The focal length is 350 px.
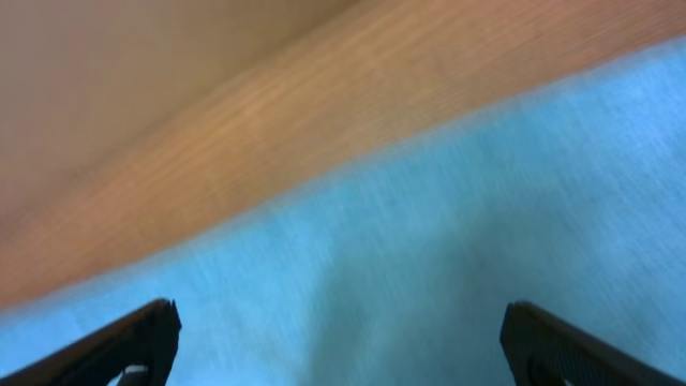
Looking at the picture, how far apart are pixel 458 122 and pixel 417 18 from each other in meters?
0.07

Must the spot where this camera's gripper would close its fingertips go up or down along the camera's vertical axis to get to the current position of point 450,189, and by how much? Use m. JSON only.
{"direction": "up", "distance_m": 0.036}

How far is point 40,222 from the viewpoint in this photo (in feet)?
0.90

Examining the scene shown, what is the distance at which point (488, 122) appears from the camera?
0.621ft

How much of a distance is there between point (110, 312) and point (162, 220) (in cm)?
7.3

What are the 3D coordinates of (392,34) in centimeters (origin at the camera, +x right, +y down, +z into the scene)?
(3.3, -9.8, 21.7)

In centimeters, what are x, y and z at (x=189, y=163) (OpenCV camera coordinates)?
(-10.6, -2.0, 24.4)

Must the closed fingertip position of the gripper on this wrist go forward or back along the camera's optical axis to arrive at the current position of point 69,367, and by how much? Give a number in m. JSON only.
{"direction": "back", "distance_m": 0.036}

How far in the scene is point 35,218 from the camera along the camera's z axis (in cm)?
27.8

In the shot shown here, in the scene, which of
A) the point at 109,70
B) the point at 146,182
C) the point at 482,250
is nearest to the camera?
the point at 482,250

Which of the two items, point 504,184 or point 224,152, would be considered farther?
point 224,152

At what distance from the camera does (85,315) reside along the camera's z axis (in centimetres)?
24.4

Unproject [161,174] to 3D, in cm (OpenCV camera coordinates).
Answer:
(-12.9, -1.3, 24.9)

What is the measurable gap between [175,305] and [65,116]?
0.14m

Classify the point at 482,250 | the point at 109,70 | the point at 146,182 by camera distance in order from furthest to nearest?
the point at 146,182
the point at 109,70
the point at 482,250

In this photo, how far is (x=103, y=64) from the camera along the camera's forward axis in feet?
0.67

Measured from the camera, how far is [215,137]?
24.1cm

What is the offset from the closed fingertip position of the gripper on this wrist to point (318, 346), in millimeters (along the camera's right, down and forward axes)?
(-11, 51, 97)

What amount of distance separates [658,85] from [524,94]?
0.195 ft

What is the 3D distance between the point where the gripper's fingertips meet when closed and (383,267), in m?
0.10

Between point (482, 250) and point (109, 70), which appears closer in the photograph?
point (482, 250)

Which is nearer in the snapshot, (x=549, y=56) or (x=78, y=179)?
(x=549, y=56)

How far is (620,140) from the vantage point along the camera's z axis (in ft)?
0.56

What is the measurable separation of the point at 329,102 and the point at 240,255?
0.366ft

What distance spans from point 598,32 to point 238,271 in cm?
24.3

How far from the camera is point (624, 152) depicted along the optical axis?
0.17 meters

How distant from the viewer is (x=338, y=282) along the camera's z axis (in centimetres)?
19.6
